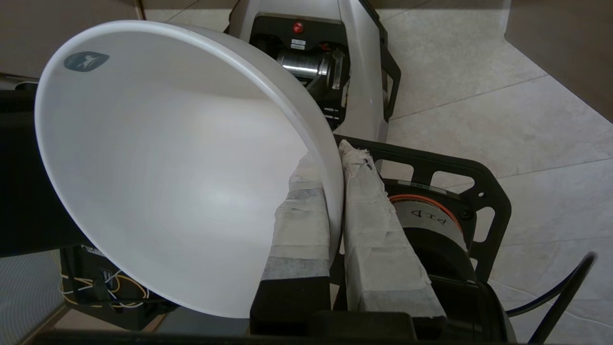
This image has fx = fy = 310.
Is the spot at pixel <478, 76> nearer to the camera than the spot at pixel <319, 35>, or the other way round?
spot at pixel <319, 35>

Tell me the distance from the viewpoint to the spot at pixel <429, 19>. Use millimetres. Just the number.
943

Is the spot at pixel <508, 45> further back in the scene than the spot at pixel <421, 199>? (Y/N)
Y

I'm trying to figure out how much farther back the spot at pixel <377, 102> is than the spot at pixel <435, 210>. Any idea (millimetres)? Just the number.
646

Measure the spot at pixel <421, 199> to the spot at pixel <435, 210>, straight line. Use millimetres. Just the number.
15

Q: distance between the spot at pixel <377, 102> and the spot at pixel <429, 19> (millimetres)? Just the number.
331

